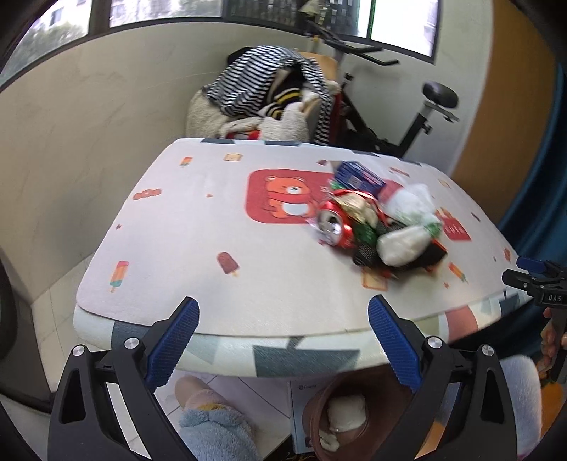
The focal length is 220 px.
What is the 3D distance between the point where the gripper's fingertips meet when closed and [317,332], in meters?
0.12

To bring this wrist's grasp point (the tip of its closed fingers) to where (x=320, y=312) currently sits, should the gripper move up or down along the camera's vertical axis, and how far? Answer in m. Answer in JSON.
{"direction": "down", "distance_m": 0.055}

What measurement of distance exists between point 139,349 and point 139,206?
362 mm

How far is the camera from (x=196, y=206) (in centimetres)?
35.4

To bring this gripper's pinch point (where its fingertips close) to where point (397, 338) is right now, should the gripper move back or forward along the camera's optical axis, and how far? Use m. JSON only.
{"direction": "back", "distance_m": 0.053}

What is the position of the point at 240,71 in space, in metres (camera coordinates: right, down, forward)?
(-0.179, -0.704, 0.726)

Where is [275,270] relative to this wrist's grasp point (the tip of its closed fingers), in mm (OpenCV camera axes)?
(-8, 10, 148)

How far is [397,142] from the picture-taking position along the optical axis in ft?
3.85

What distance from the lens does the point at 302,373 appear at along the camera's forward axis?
19.8 centimetres

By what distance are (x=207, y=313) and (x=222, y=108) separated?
851 mm

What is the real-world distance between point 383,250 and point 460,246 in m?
0.26

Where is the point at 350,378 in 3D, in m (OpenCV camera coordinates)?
(0.162, 0.338, 0.417)

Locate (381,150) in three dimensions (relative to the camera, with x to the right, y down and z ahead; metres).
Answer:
(0.475, -0.407, 0.904)

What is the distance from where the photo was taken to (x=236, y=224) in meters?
0.33

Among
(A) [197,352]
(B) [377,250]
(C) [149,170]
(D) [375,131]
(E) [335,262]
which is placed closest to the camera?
(A) [197,352]

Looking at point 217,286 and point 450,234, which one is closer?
point 217,286

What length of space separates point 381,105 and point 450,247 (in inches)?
47.40

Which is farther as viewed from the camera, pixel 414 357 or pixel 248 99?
pixel 248 99

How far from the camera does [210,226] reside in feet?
1.07

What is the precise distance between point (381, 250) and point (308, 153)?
1.251ft

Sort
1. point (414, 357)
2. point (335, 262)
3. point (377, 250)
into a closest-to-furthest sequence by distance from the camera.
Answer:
point (414, 357)
point (377, 250)
point (335, 262)

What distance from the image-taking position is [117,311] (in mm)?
205

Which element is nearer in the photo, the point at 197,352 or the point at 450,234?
the point at 197,352

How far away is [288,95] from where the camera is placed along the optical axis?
0.71m

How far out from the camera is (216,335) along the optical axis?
0.692 ft

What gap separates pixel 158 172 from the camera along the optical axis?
421 mm

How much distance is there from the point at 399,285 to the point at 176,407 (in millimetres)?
691
